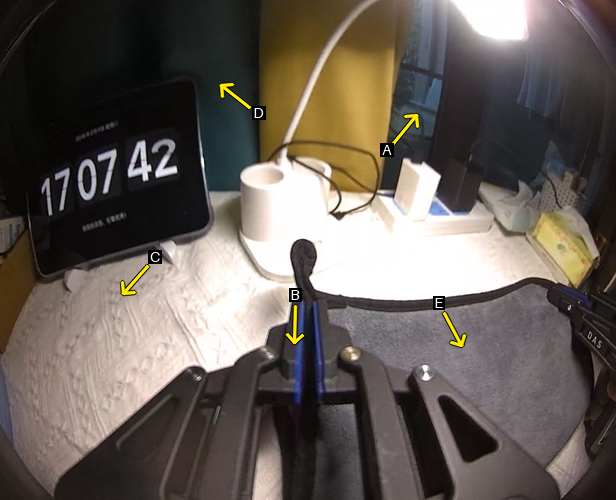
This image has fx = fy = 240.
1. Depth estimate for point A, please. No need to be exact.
41 cm.
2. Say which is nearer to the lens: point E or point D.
Point E.
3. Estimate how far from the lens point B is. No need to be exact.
8 cm.
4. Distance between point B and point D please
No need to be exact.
26 cm.
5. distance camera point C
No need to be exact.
17 cm.
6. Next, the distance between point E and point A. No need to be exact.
46 cm.
